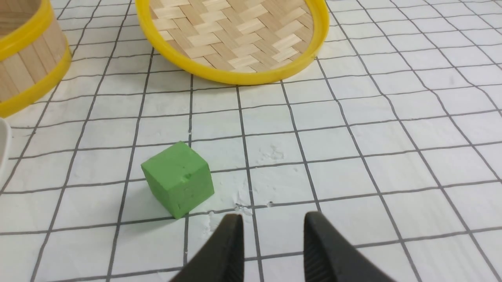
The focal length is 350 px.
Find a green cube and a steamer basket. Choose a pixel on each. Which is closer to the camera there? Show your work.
Green cube: pixel (177, 171), depth ≈ 24.1 cm
Steamer basket: pixel (243, 42), depth ≈ 41.3 cm
Comparison: 24.1 < 41.3
Closer: green cube
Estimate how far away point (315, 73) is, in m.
0.389
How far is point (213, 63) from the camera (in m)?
0.390
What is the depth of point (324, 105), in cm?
34.7
